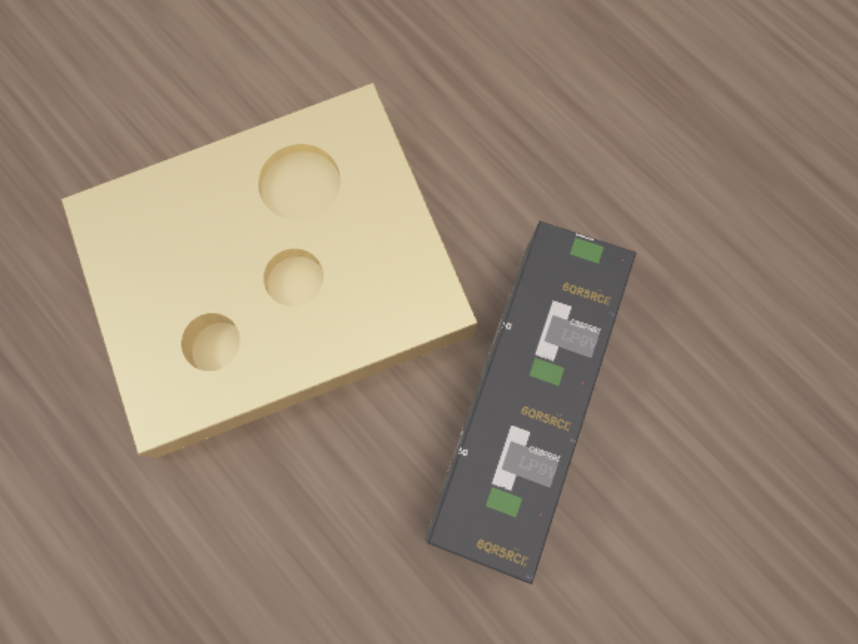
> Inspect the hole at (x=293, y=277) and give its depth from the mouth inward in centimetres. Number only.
1.1
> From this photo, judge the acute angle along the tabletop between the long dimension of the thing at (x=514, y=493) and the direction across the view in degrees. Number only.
70
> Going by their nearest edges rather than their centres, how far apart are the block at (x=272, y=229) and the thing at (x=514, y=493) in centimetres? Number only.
0.9
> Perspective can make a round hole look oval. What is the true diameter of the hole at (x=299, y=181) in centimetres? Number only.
3.8
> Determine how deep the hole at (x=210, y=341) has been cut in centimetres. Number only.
1.8
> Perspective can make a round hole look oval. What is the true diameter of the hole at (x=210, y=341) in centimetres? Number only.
2.6
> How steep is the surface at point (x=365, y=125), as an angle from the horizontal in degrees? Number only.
0
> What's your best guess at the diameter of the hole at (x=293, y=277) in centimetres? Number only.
2.7
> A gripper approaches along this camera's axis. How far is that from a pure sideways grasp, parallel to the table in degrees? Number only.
76
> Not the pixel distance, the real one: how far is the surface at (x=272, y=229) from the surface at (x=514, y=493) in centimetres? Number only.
15.3
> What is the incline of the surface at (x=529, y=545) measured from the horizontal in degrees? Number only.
0
